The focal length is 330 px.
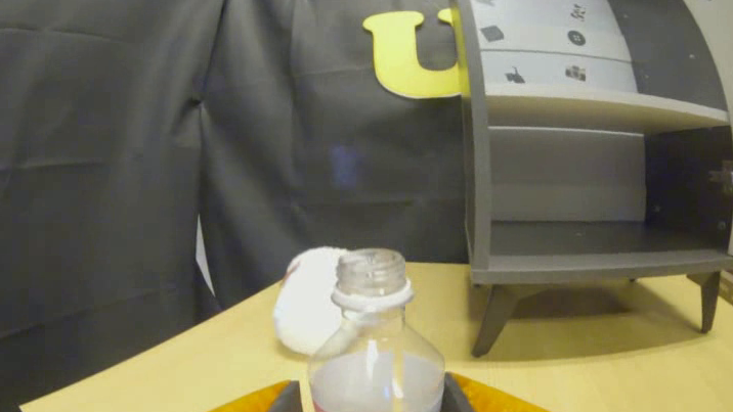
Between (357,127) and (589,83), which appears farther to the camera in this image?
(357,127)

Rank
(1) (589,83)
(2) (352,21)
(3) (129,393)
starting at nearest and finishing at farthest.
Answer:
(3) (129,393)
(1) (589,83)
(2) (352,21)

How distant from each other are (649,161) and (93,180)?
1.30 m

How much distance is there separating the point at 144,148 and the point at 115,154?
0.11m

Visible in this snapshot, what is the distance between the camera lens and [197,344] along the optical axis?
1.400 ft

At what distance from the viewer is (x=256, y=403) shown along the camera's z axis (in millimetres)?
115

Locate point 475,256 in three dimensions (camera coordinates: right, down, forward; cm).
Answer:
(11.7, 6.0, 33.4)

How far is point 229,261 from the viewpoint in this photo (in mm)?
1066

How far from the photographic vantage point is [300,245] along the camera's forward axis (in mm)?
1005

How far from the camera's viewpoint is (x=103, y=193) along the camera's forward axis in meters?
0.67

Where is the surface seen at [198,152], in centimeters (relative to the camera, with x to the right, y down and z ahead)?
(-56.5, -20.8, 98.8)

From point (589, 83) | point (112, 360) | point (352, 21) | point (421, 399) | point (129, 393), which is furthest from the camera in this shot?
point (352, 21)

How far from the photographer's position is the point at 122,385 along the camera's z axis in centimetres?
27.5

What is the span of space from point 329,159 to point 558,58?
0.67 m

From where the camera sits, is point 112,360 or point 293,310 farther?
point 112,360

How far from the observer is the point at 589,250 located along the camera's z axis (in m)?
0.37

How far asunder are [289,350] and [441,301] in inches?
12.33

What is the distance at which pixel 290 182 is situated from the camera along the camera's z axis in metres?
0.97

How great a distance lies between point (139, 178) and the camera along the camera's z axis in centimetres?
77.9

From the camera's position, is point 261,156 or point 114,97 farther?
point 261,156

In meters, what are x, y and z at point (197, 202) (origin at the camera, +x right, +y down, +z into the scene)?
(-0.558, -0.017, 0.980)

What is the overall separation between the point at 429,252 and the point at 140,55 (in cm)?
111.5

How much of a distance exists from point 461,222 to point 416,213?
0.412 ft
